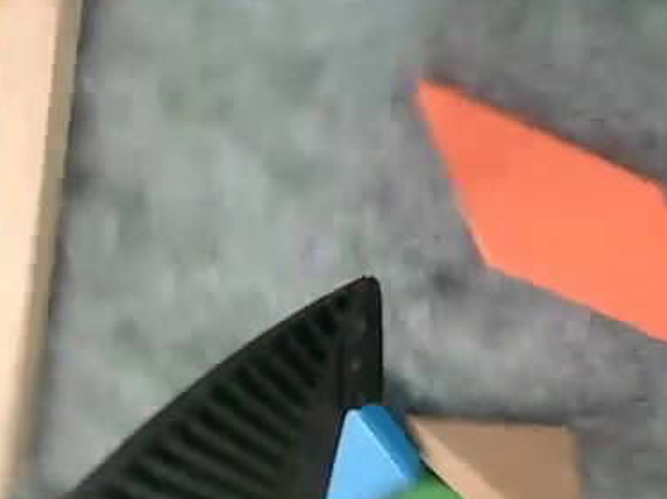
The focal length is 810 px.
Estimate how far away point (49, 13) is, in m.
0.14
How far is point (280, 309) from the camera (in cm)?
16.3
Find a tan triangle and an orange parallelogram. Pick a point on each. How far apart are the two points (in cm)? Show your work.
Tan triangle: pixel (518, 482), depth ≈ 15.8 cm
Orange parallelogram: pixel (571, 218), depth ≈ 15.1 cm
Offset in the image plane ≈ 5.3 cm
Depth offset = 15.8 - 15.1 = 0.7 cm
Total distance = sqrt(offset in the image plane^2 + depth offset^2) = sqrt(5.3^2 + 0.7^2) = 5.3 cm
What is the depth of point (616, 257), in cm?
15.3
